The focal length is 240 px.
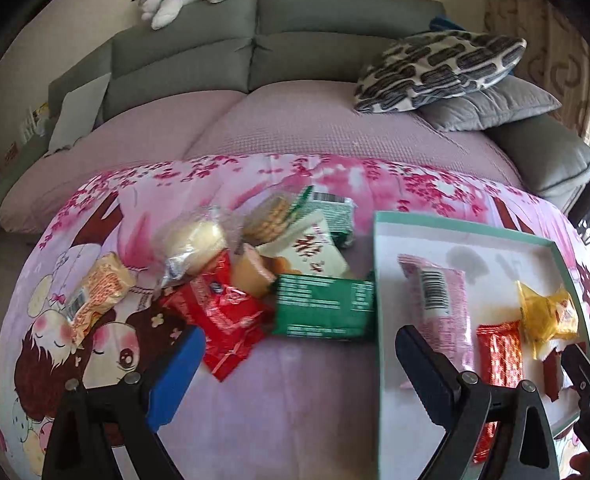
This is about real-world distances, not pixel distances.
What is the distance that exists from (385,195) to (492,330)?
0.629 ft

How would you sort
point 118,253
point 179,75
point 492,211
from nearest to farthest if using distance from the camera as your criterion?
point 118,253 < point 492,211 < point 179,75

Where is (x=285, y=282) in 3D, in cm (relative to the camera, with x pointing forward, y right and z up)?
(15.3, -0.6, -2.7)

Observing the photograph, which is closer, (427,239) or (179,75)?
(427,239)

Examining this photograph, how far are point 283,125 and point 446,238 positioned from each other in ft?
1.103

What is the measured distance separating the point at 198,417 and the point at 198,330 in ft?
0.306

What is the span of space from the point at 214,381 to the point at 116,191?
1.090 feet

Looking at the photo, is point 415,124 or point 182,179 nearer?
point 182,179

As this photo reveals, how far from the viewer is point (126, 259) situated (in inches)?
8.65

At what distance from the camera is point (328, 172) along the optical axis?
0.996 feet

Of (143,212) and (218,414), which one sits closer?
(218,414)

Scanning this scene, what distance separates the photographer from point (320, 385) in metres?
0.147

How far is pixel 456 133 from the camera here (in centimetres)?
40.0

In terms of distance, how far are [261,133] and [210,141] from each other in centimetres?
10.3

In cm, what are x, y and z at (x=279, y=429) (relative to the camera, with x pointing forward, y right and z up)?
(12.6, -1.1, -12.7)

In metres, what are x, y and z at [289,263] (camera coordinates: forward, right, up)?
(0.187, -0.004, -0.018)

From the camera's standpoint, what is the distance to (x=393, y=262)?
0.211 meters

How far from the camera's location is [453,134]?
0.397m

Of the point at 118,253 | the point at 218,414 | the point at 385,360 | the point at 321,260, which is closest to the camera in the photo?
the point at 218,414

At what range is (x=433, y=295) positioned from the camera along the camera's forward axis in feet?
0.480

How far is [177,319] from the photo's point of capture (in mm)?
182

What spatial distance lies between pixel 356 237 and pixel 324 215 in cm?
4.1

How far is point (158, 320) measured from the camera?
0.592 ft
